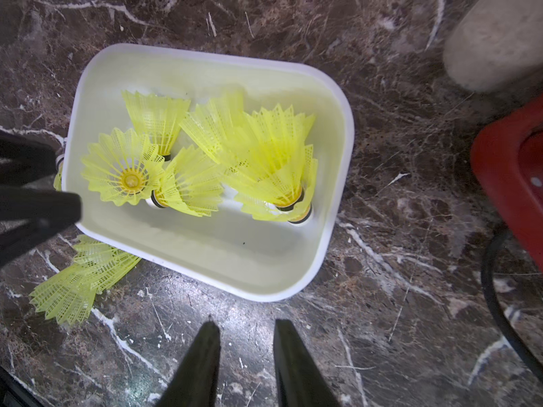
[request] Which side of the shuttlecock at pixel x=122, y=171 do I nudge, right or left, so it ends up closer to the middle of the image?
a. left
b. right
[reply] a.
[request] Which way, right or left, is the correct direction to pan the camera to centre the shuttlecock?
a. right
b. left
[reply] b.
